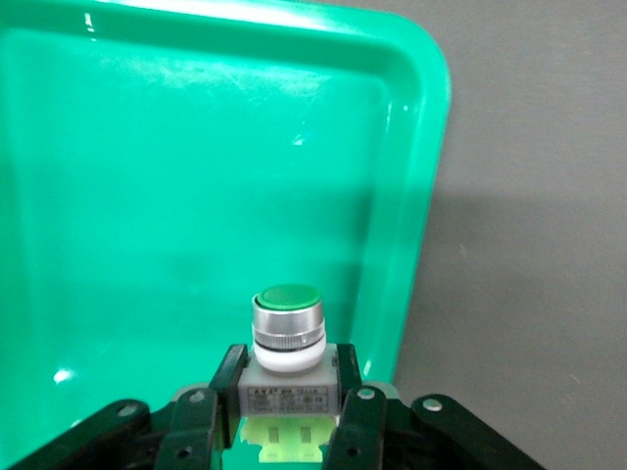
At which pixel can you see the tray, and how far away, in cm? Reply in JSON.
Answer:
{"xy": [175, 176], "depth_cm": 22.4}

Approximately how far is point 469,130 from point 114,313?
0.25 metres

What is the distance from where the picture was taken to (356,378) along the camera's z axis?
0.432ft

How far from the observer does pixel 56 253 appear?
0.783 feet

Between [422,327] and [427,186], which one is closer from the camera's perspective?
[427,186]

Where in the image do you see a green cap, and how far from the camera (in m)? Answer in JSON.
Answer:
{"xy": [289, 298], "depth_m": 0.148}

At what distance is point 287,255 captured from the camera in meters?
0.24

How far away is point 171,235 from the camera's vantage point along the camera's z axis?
235 mm

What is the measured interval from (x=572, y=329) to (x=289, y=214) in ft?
0.67

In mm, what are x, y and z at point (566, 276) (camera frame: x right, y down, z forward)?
(161, 24, 243)

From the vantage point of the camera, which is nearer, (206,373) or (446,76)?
(446,76)

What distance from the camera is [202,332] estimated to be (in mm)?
255

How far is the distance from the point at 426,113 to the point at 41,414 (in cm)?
32.4

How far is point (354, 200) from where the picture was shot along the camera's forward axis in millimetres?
227

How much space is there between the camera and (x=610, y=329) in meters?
0.25

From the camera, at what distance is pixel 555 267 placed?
24.1cm

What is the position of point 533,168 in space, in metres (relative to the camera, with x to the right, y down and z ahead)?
(0.128, -0.041, 0.222)

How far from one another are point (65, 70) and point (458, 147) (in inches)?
8.85

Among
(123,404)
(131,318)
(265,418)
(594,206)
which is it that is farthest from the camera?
(131,318)
